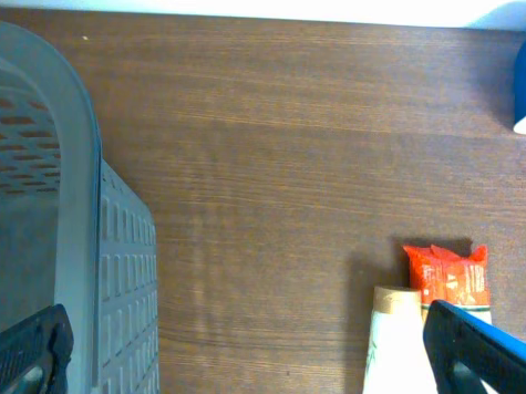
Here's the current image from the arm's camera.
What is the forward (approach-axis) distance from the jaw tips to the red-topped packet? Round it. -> 9 inches
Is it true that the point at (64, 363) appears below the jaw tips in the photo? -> yes
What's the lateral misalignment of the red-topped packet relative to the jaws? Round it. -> 8 inches to the right
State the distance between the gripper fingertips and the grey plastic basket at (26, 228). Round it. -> 17 inches
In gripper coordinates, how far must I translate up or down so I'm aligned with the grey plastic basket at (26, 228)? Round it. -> 6 inches down
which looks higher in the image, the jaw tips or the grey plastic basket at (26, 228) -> the grey plastic basket at (26, 228)
